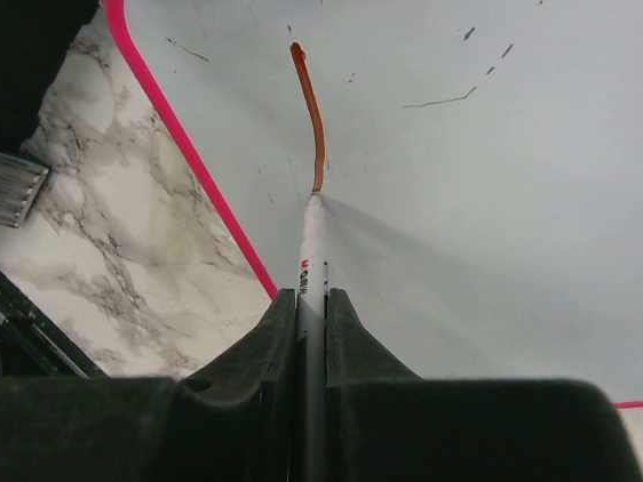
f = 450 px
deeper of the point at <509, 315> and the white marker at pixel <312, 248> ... The point at <509, 315>.
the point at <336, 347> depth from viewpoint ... 93mm.
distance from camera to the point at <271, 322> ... 108mm.
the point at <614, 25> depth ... 131mm.
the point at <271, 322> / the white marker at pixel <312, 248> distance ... 47mm.
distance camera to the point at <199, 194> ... 376mm.
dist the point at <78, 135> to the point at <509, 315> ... 391mm.
